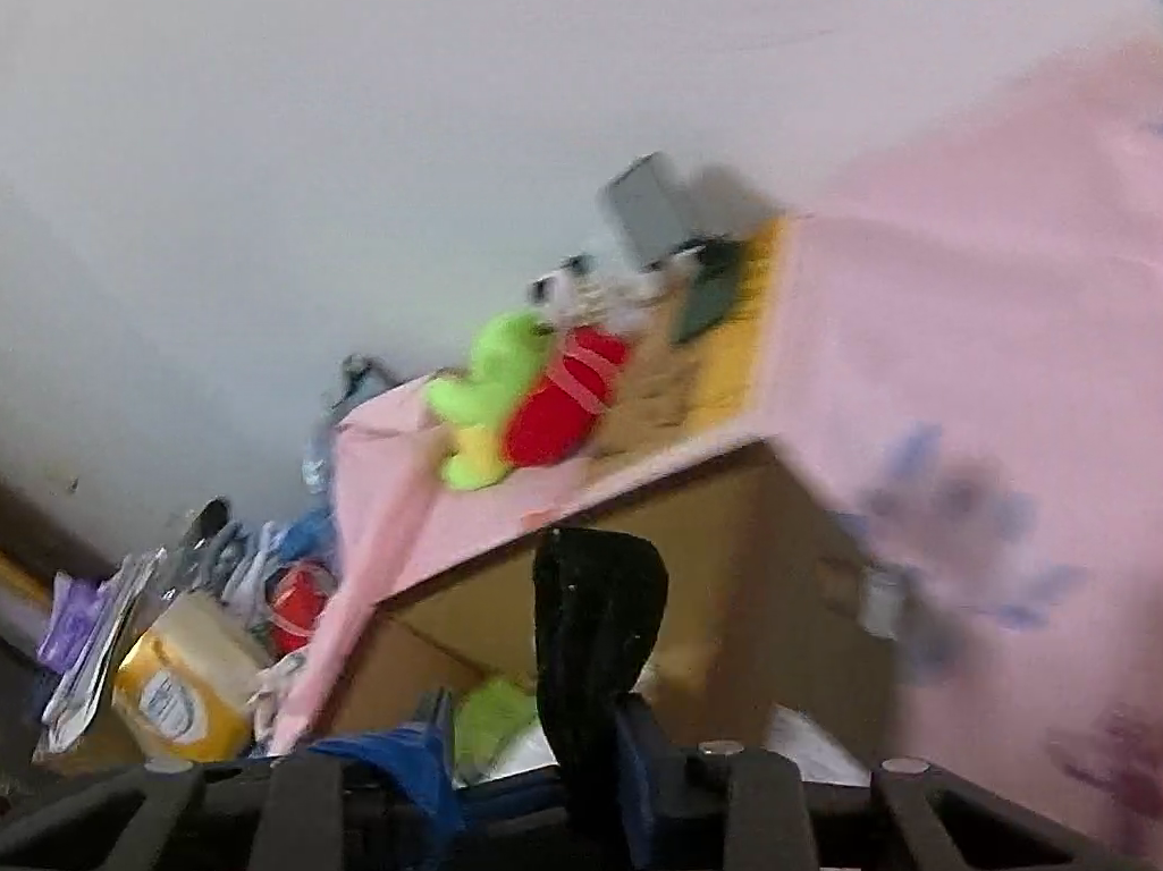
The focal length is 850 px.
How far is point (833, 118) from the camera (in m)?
0.584
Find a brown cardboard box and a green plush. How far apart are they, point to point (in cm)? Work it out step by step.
Brown cardboard box: pixel (772, 591), depth ≈ 27.9 cm
Green plush: pixel (475, 402), depth ≈ 78.2 cm
Offset in the image plane ≈ 18.8 cm
Depth offset = 78.2 − 27.9 = 50.3 cm
Total distance = √(offset in the image plane² + depth offset²) = √(18.8² + 50.3²) = 53.7 cm
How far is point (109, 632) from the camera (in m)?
1.189
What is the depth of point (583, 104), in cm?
65.5
